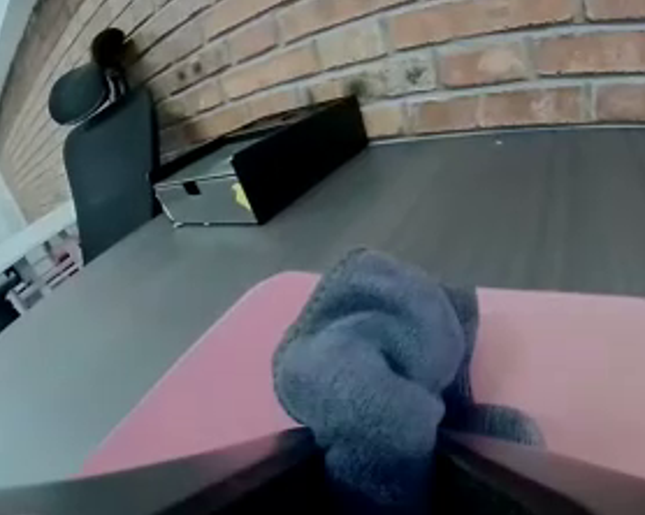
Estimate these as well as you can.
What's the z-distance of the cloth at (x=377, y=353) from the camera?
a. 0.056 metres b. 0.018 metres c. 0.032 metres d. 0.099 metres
d
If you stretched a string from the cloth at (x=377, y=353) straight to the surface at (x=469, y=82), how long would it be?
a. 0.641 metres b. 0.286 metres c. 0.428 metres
c
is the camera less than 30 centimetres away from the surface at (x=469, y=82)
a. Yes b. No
b
